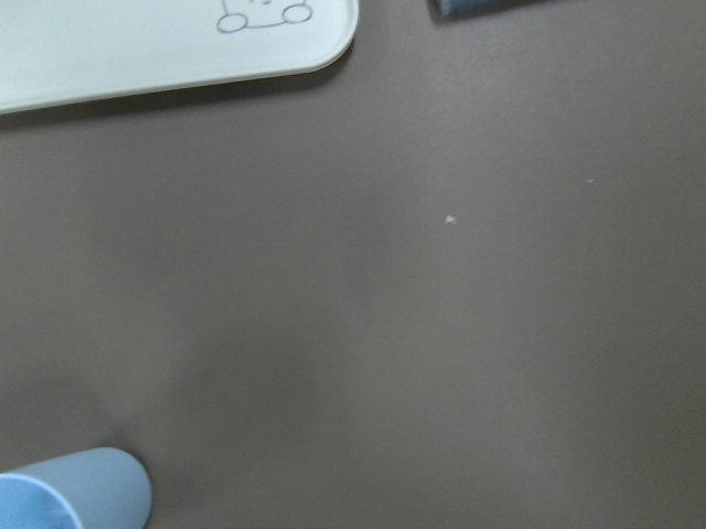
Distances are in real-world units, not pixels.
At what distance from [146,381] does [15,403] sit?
3.28 inches

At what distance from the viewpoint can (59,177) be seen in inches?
12.65

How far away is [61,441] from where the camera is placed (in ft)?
1.010

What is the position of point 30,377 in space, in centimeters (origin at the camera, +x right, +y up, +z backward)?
(-19.9, -7.0, -31.2)

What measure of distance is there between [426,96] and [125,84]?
18.8 centimetres

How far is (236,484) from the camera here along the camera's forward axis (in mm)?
299

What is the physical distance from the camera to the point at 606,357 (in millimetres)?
293

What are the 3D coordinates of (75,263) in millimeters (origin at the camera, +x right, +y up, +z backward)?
(-173, -1, -316)

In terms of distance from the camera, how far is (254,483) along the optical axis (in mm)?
299

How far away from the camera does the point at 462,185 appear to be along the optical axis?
1.002ft

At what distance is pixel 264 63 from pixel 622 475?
0.321m

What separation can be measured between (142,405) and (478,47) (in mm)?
297

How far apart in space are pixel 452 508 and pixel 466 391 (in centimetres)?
6.6

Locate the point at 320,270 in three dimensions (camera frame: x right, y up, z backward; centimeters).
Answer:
(-2.0, -0.5, -30.7)

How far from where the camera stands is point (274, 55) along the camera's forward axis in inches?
12.42

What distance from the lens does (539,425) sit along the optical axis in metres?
0.292

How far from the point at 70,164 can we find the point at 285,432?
0.214 metres

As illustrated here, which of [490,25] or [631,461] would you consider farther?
[490,25]

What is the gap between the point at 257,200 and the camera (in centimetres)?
31.2
